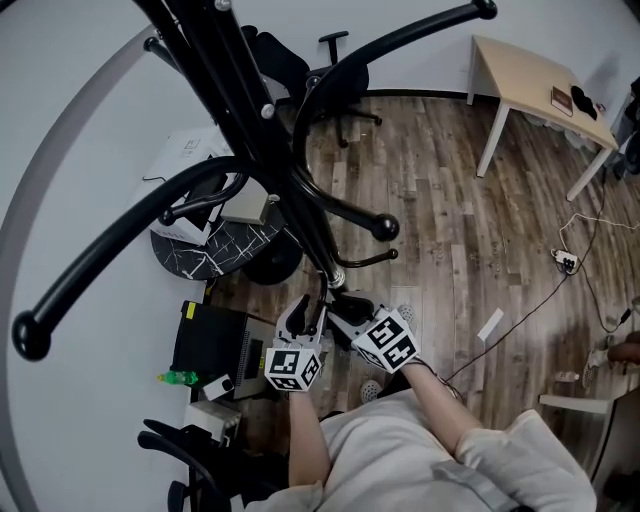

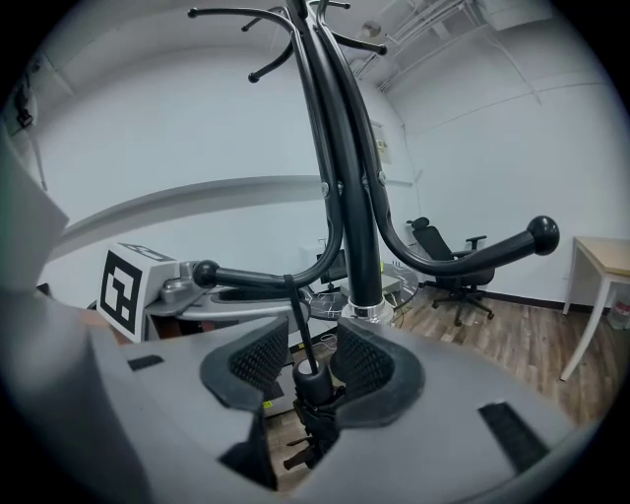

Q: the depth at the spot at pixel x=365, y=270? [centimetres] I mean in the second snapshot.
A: 12.7 cm
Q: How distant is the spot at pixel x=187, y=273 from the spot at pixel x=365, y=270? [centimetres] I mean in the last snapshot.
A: 17.2 cm
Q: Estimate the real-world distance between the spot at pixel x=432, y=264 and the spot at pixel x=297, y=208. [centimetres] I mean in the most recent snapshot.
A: 112.9 cm
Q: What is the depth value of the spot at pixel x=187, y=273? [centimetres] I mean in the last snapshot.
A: 12.1 cm
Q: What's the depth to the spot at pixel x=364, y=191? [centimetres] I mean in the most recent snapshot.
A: 11.5 cm
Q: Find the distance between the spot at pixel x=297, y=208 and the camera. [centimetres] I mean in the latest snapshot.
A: 114.6 cm
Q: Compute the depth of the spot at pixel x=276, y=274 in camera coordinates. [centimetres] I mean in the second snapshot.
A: 107.8 cm
